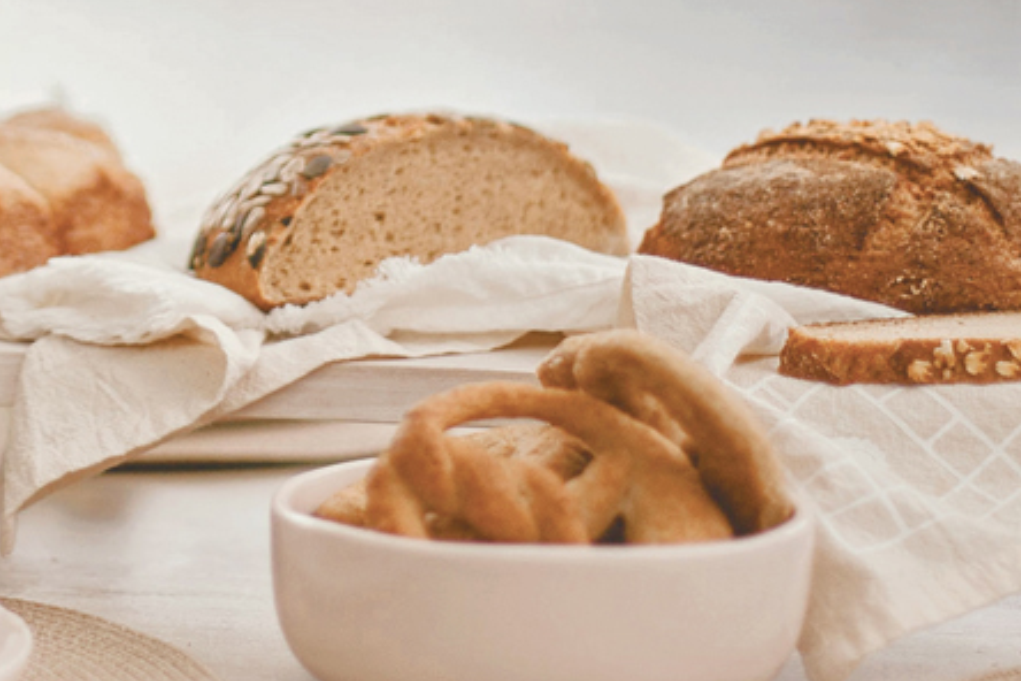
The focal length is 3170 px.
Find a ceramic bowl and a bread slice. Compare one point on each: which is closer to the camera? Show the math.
Ceramic bowl: at (532, 617), depth ≈ 91.0 cm
Bread slice: at (999, 346), depth ≈ 105.0 cm
Comparison: 91.0 < 105.0
Closer: ceramic bowl
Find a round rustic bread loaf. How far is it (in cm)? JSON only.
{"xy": [884, 222], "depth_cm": 112.2}
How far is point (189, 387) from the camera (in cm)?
109.0
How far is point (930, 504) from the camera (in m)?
1.002
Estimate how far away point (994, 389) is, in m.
1.040
